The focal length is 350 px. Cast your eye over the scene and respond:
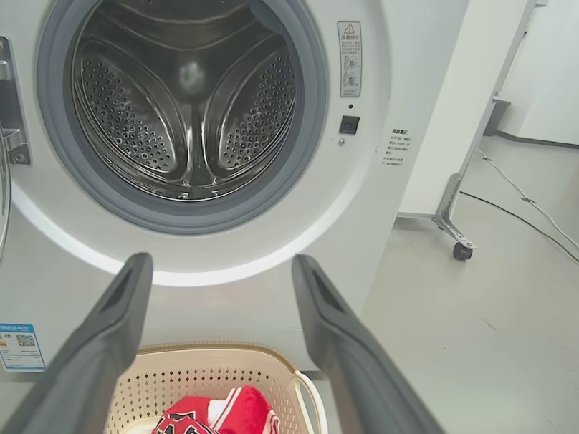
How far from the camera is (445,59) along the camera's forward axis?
0.424 m

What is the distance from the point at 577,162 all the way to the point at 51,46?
357.3cm

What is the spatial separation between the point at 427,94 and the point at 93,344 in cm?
45.3

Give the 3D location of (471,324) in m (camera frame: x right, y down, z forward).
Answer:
(0.446, 0.270, 0.930)

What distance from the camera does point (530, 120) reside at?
10.515ft

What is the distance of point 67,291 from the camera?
43.9cm

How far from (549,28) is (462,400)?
10.738ft

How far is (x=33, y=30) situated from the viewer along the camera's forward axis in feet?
1.047

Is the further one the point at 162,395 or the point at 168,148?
the point at 168,148

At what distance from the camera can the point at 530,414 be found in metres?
0.706

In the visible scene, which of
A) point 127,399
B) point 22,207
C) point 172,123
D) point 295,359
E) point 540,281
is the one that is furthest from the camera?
point 540,281

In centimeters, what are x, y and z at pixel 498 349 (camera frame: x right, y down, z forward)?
(47.7, 30.9, 86.4)

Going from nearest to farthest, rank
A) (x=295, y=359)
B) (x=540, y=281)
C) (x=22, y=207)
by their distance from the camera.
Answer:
1. (x=22, y=207)
2. (x=295, y=359)
3. (x=540, y=281)

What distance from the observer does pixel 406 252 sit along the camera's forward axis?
1198mm

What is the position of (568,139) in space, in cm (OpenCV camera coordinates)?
(236.0, -65.9, 334.0)

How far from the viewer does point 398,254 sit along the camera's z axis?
117.8 centimetres

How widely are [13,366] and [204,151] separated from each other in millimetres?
553

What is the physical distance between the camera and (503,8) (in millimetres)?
1018

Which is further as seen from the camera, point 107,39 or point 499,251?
point 499,251

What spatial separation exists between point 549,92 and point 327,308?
3794 mm

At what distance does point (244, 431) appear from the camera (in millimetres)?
435

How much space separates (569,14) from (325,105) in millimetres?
3429
